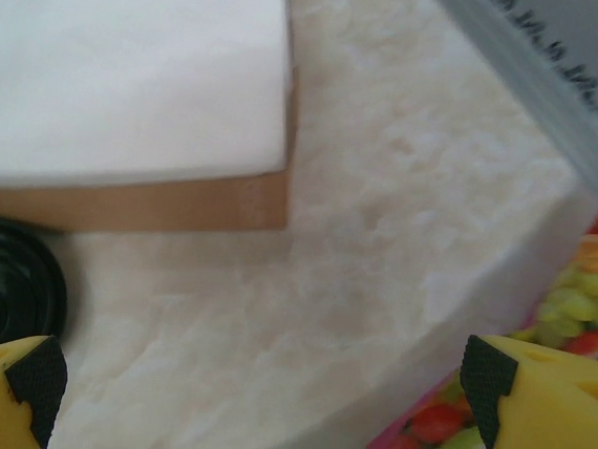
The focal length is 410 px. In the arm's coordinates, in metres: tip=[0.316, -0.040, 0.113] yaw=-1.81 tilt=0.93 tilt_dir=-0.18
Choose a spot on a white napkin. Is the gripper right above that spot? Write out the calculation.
White napkin: at (88, 65)
Where the gripper would land: (280, 385)
Gap right in the image ≈ -0.096 m
Gap up in the image ≈ 0.152 m
Image right, in the arm's axes = (cos(yaw), sin(yaw)) = (cos(-1.81), sin(-1.81)) = (-0.237, -0.972)
Image up, in the arm's axes = (-sin(yaw), cos(yaw)) = (0.972, -0.237)
Move = gap right × image right + gap up × image up = -0.096 × (-0.237, -0.972) + 0.152 × (0.972, -0.237) = (0.170, 0.057) m
Goal = tip + move = (0.316, -0.040) + (0.170, 0.057) = (0.486, 0.017) m
Distance to move = √(0.170² + 0.057²) = 0.179 m
Lined up (within 0.02 m)? 0.179 ≥ 0.02, so no
